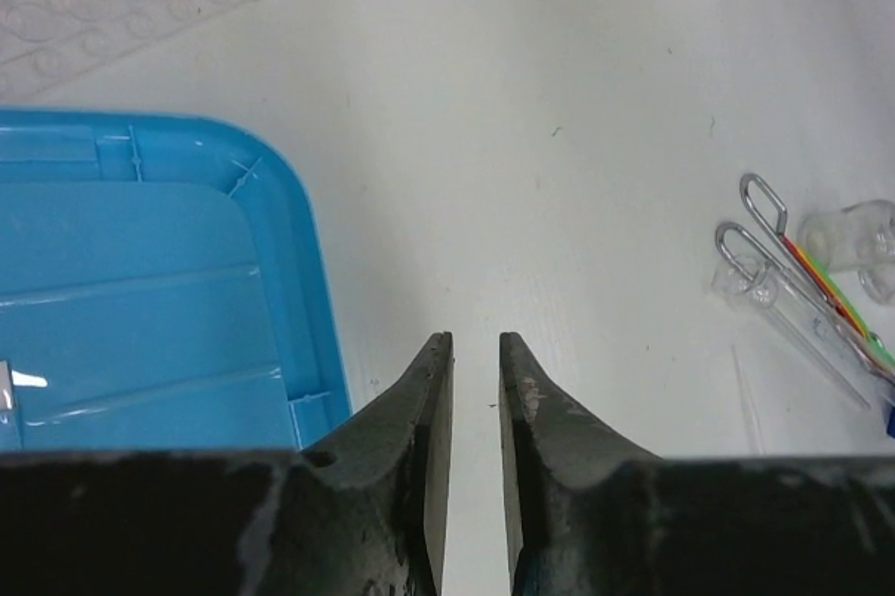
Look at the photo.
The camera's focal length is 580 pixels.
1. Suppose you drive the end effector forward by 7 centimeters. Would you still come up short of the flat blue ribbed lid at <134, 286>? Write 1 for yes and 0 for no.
0
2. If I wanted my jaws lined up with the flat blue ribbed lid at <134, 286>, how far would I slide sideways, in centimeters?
Left: 12.8 centimeters
